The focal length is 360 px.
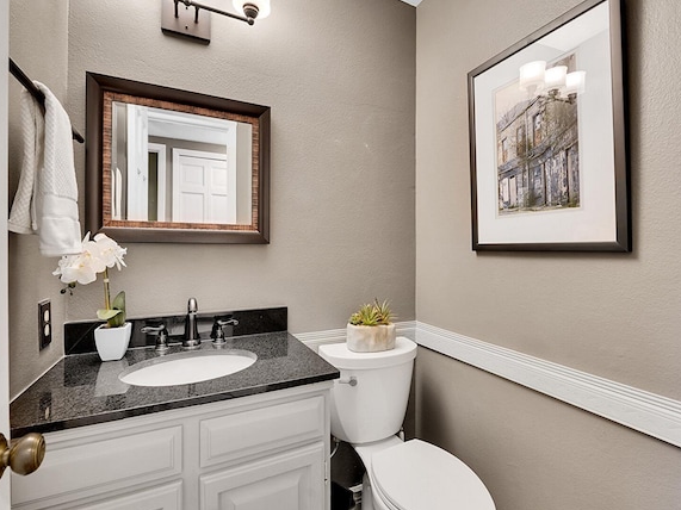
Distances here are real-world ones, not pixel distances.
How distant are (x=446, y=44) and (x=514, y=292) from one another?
1.18 metres

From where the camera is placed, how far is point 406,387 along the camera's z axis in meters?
1.49

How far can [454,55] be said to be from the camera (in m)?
1.59

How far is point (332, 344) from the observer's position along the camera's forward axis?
5.08 feet

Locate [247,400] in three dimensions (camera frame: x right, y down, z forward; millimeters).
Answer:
(-252, 395, 984)

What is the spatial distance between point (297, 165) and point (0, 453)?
131 centimetres

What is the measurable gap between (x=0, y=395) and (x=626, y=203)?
1.40 meters

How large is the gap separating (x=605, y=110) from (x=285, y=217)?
46.1 inches

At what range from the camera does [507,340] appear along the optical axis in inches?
53.0

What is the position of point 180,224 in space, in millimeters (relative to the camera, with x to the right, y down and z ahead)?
(-618, -119, 1394)

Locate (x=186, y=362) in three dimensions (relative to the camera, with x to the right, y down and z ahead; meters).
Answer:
(-0.55, 0.39, 1.30)

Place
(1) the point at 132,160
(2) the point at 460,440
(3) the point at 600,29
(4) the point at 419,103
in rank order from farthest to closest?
1. (4) the point at 419,103
2. (2) the point at 460,440
3. (1) the point at 132,160
4. (3) the point at 600,29

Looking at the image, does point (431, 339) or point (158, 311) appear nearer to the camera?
point (158, 311)

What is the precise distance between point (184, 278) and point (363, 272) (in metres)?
0.80

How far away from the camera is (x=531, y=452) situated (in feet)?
4.10

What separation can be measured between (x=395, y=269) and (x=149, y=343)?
1.13m

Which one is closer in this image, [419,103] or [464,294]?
[464,294]

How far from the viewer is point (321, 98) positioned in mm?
1644

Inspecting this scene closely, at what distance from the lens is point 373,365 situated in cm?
139

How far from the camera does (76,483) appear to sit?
821mm

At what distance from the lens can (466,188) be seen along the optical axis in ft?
5.04

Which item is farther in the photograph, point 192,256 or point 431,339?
point 431,339

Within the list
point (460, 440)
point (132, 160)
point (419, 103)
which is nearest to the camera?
point (132, 160)
